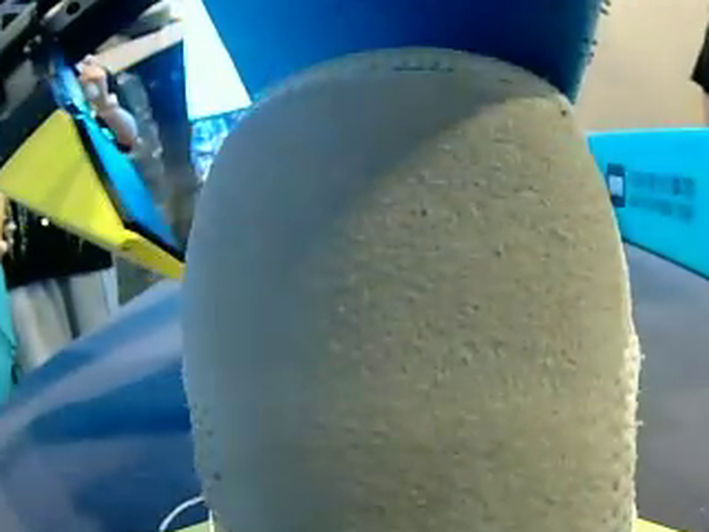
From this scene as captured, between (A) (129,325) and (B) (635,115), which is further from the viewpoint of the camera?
(B) (635,115)

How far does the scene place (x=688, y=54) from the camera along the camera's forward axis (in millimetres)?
1773

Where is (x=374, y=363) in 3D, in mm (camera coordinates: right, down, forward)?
(2, 11, 51)

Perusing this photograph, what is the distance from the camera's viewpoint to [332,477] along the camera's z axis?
0.165ft

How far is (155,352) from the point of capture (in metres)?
0.354

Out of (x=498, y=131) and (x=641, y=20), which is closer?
(x=498, y=131)

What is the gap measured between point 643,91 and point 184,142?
2.264m

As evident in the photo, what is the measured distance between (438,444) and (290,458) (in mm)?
18

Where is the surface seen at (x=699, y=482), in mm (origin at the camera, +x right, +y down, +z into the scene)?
(123, 75, 120)

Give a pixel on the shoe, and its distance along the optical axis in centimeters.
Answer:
(411, 356), 5.0 centimeters

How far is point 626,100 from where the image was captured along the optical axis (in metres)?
1.940

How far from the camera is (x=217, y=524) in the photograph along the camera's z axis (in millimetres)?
60

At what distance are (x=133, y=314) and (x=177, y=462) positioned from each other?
0.347 m

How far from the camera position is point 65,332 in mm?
1220

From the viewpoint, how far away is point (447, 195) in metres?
0.052

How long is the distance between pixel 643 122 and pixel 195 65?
2083mm

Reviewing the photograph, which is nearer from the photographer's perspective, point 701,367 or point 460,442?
point 460,442

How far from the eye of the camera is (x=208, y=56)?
1.723 meters
